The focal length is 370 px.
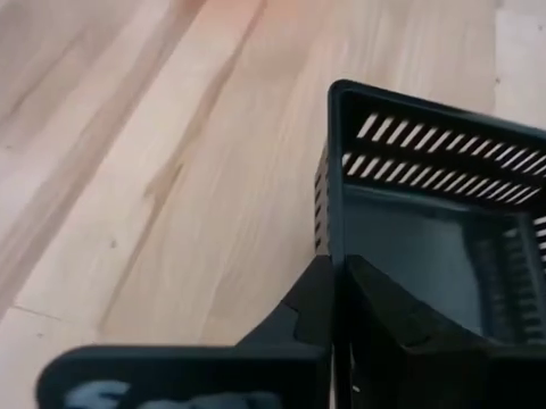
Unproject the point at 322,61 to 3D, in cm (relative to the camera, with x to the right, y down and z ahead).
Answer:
(3.6, -10.3, 26.3)

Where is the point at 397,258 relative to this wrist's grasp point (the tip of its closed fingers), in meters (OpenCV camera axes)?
(0.040, 0.006, 0.063)

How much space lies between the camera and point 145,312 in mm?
180

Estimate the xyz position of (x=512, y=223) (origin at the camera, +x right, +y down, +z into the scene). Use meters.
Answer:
(0.130, 0.010, 0.191)

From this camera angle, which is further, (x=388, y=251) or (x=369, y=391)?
(x=388, y=251)

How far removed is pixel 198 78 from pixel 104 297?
15.1 cm

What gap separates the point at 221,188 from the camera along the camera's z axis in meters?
0.21

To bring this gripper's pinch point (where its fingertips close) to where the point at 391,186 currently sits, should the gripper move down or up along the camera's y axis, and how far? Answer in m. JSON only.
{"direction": "up", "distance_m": 0.028}

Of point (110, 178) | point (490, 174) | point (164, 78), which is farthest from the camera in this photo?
point (164, 78)

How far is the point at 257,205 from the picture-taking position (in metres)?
0.21

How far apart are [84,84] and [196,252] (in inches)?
5.74

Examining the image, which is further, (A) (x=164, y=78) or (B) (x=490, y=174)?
(A) (x=164, y=78)

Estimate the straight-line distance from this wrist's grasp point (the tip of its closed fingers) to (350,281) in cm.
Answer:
2.1

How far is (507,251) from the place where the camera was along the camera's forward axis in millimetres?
184

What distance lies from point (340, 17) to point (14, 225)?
0.26m

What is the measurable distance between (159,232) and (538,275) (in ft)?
0.65

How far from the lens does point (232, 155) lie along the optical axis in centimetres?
22.4

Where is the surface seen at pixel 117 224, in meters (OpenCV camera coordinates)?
(-0.082, 0.011, 0.202)

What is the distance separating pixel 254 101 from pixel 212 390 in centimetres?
22.5

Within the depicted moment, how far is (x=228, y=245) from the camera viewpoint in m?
0.20

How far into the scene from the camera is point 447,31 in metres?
0.28

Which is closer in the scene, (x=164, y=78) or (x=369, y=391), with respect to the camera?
(x=369, y=391)

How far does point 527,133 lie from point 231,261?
14.9 cm

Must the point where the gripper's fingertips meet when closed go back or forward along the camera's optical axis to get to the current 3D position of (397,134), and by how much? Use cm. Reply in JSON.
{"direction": "forward", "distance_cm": 5.4}

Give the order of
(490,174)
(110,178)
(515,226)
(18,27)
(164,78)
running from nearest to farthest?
(490,174) < (515,226) < (110,178) < (164,78) < (18,27)

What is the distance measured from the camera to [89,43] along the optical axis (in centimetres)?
27.1

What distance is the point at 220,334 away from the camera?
175 millimetres
